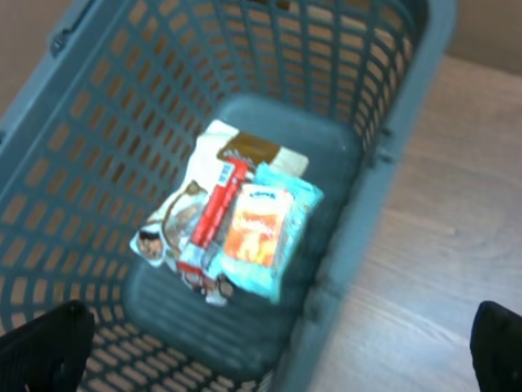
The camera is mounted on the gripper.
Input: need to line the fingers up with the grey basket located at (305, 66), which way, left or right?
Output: right
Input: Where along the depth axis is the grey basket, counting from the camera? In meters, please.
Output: 0.427
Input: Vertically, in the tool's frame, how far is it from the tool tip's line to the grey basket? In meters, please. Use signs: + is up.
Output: +0.019
